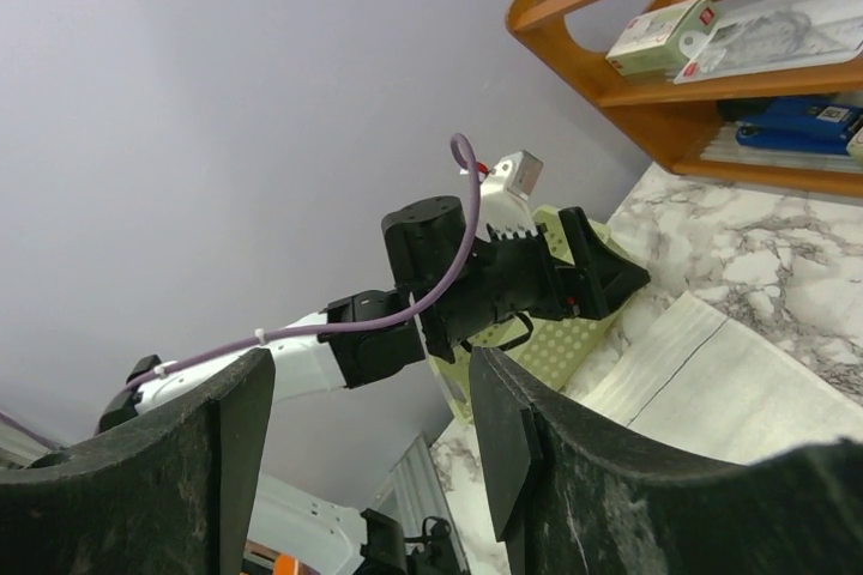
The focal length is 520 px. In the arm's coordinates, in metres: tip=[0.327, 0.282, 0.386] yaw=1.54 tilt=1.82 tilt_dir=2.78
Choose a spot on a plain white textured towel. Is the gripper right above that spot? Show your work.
Plain white textured towel: at (705, 388)
Where the gripper would land: below the image
Gap right in the image ≈ 0.014 m
Gap up in the image ≈ 0.259 m
Image right, in the arm's axes = (cos(yaw), sin(yaw)) = (cos(1.54), sin(1.54)) = (0.031, 1.000)
Image up, in the arm's axes = (-sin(yaw), cos(yaw)) = (-1.000, 0.031)
Move = gap right * image right + gap up * image up = 0.014 * (0.031, 1.000) + 0.259 * (-1.000, 0.031) = (-0.259, 0.022) m
New position = tip + move = (0.327, 0.282) + (-0.259, 0.022) = (0.068, 0.304) m
Distance to move = sqrt((-0.259)^2 + 0.022^2) = 0.260 m
Lined up (within 0.02 m)? 0.260 >= 0.02, so no
